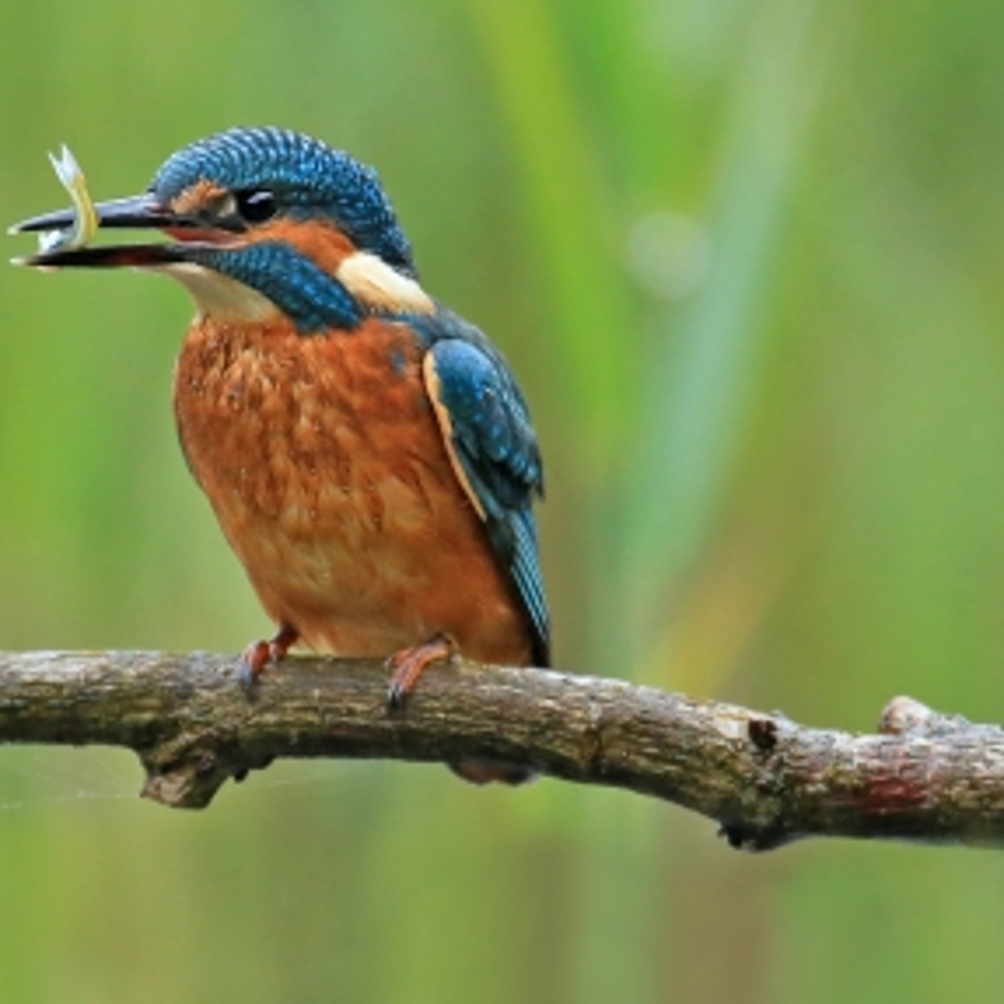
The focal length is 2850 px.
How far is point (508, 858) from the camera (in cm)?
52.8
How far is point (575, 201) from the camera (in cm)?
43.7
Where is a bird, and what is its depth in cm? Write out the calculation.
Position in the image: (334, 414)
Edge pixels: (194, 148), (529, 771)
Size in the image = sqrt((529 - 194)^2 + (771 - 148)^2) = 707 px
True size ≈ 12.0 cm
Distance from the camera = focal length * true size / size in the image = 2850 * 12.0 / 707 = 48.4 cm
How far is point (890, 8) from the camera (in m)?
0.49
